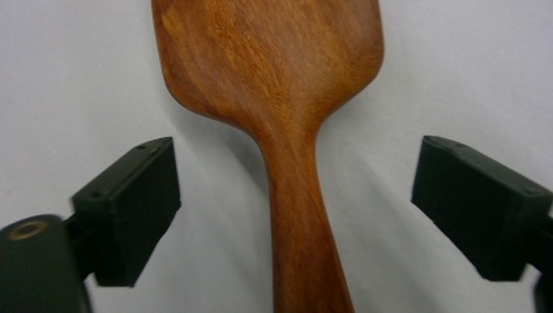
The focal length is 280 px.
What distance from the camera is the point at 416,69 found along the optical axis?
5.34 inches

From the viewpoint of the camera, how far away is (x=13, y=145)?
127mm

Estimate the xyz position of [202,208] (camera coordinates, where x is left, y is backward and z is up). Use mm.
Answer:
(31, -119, -22)

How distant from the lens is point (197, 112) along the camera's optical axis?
0.098 m

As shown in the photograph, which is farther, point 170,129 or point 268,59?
point 170,129

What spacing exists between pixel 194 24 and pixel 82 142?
78 millimetres

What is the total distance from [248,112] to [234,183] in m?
0.039

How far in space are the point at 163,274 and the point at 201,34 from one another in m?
0.092

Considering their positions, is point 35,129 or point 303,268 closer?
point 303,268

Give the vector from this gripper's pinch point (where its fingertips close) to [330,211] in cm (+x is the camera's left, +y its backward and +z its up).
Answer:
(-1.4, -0.6, -1.7)

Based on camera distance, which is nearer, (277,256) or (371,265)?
(277,256)

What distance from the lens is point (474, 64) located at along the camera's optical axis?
0.136 m

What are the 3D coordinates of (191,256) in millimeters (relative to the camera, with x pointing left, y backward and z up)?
(34, -114, -40)

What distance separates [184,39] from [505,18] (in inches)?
6.21

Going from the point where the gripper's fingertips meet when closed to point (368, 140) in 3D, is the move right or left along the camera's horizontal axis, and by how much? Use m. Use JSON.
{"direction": "right", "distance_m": 0.032}

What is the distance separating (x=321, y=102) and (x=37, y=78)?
0.452ft

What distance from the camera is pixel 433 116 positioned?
129mm

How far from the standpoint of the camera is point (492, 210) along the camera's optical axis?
2.65 inches

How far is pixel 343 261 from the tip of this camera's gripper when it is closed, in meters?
0.040

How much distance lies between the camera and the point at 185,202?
120 mm

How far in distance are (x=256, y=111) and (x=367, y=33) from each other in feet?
0.153

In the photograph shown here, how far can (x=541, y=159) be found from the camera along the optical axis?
12.3cm

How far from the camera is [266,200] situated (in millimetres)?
120

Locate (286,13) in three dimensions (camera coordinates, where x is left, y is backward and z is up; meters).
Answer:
(-0.003, -0.093, 0.047)

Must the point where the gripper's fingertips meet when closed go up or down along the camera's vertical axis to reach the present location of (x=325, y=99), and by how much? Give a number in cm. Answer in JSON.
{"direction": "up", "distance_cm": 2.6}
